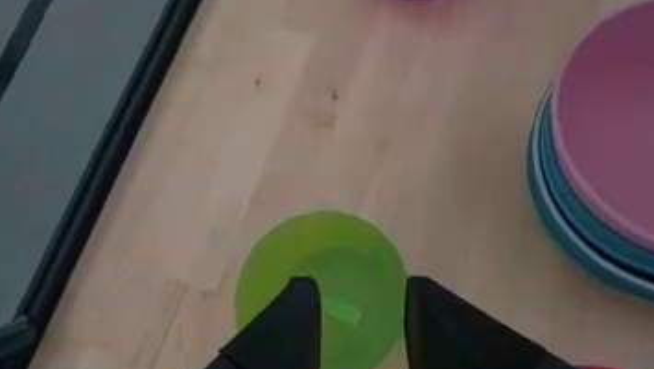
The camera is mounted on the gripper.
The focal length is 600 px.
Question: Is the camera more than 300mm away from the spot at x=419, y=152?
A) Yes
B) No
Answer: A

Question: Nearer to camera: the spot at x=113, y=216, or the spot at x=581, y=52?
A) the spot at x=581, y=52
B) the spot at x=113, y=216
Answer: A

Question: Report the depth value at the spot at x=636, y=196.
A) 352mm
B) 202mm
Answer: A

Question: At what distance from the camera does the spot at x=420, y=345 appear?
A) 204mm
B) 44mm
C) 95mm
D) 21mm
Answer: C

